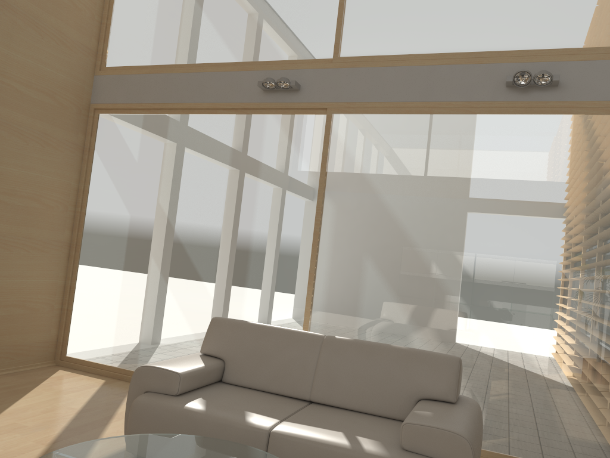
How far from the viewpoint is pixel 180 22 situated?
17.2 feet

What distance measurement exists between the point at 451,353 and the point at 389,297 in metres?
0.63

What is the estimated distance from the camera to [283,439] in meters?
2.77

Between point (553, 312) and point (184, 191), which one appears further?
point (184, 191)

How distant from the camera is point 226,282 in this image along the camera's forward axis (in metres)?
4.77

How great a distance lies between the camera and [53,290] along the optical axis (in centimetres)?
527

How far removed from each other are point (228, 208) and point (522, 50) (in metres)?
2.75

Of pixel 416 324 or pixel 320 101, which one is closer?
pixel 416 324

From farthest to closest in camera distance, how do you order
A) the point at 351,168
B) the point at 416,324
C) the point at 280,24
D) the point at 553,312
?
1. the point at 280,24
2. the point at 351,168
3. the point at 416,324
4. the point at 553,312

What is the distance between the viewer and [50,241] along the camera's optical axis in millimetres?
5178

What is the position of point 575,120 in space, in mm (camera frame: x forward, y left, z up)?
(3850, -1973, 792)

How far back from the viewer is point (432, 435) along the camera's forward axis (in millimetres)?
2634

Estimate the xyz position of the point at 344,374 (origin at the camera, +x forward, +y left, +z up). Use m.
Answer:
(3.36, -0.25, -0.93)

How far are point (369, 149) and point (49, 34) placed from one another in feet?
10.6

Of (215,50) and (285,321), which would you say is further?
(215,50)

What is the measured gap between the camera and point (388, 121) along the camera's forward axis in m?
4.35

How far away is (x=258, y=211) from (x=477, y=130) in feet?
6.41

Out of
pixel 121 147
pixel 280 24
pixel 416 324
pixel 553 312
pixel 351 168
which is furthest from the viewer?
pixel 121 147

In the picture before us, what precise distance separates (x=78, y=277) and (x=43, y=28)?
7.87 feet

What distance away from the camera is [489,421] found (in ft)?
12.7

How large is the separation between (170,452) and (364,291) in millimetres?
2206

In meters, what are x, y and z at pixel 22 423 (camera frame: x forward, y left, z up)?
(3.63, 1.94, -1.33)

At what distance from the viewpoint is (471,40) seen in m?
4.17
